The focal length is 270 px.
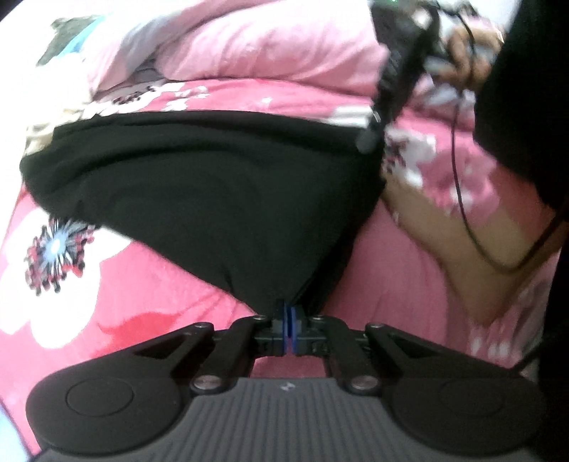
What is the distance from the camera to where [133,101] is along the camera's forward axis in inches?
17.23

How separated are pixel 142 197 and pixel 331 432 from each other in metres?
0.28

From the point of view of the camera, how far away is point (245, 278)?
0.677ft

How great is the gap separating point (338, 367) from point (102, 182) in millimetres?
327

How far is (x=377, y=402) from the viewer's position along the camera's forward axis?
5.2 centimetres

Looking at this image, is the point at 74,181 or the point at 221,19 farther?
the point at 221,19

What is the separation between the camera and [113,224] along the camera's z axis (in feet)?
0.76

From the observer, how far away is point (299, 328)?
101 mm

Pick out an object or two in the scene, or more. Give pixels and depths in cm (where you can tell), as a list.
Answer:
- black garment (199, 185): 25.8 cm
- pink floral bedspread (142, 320): 18.5 cm
- thin black cable (459, 185)

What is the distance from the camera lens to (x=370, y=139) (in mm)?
234

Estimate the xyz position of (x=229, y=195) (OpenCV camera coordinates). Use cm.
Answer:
(-5.6, -4.7, 25.1)

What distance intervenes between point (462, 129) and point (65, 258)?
64.5cm

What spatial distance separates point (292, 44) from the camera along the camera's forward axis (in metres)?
0.38

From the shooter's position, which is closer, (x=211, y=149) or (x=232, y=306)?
(x=232, y=306)

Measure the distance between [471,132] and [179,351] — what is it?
567mm

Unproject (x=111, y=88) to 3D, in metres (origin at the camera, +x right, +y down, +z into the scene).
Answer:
(-0.428, -0.379, 0.460)

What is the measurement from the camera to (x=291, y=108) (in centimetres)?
36.3

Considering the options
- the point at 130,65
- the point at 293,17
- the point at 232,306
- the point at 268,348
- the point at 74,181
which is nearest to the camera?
the point at 268,348
